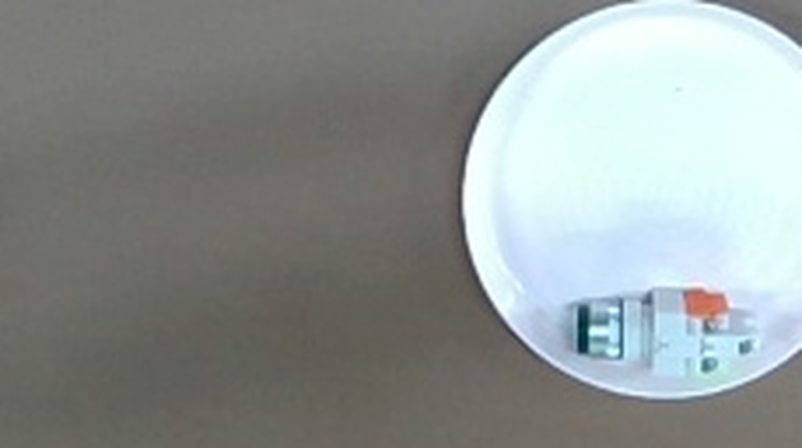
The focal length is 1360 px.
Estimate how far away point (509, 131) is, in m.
0.623
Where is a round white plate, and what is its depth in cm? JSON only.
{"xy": [670, 141], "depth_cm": 62.5}
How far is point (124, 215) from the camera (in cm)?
64.0
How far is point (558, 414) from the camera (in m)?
0.646
